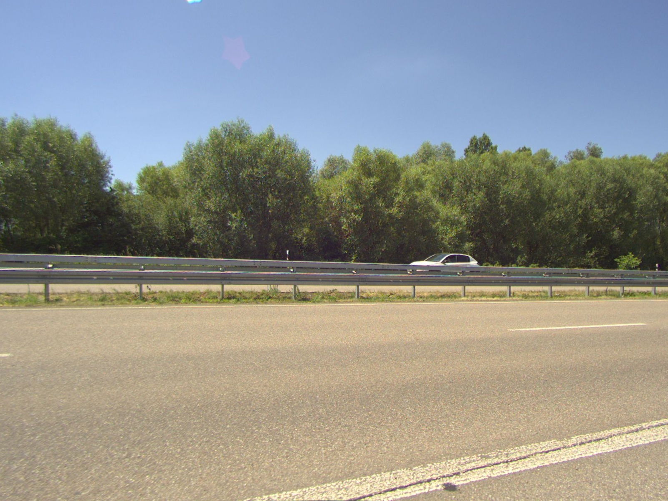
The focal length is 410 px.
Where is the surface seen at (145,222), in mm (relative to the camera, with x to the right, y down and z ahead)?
(-13249, -1864, 28672)

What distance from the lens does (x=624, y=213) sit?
42347 mm

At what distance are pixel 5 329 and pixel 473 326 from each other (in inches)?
302

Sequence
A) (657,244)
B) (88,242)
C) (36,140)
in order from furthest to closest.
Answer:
(657,244)
(88,242)
(36,140)

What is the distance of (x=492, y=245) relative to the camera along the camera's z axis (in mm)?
43478

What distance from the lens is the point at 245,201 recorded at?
29.4m

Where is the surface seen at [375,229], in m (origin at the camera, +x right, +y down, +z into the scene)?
(3.05, -1.45, 30.39)

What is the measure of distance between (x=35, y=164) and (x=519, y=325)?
2821 cm

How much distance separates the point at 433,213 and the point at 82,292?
3101cm

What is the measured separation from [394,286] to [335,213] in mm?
21151

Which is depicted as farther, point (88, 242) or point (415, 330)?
point (88, 242)

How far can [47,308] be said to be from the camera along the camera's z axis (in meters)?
8.00

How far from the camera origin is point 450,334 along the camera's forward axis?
6.98m

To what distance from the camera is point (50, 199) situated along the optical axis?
85.0ft

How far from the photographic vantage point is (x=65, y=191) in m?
26.8

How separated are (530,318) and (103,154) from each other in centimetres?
3254

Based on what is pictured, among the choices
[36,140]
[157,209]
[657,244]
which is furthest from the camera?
[657,244]

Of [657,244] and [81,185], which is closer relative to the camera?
[81,185]

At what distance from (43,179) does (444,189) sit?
33.2 metres

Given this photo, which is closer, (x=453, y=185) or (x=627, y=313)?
(x=627, y=313)

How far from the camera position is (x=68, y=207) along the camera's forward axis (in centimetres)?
2629

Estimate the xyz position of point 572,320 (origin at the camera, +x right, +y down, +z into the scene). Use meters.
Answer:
(5.18, 1.45, 8.97)

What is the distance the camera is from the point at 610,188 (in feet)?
143
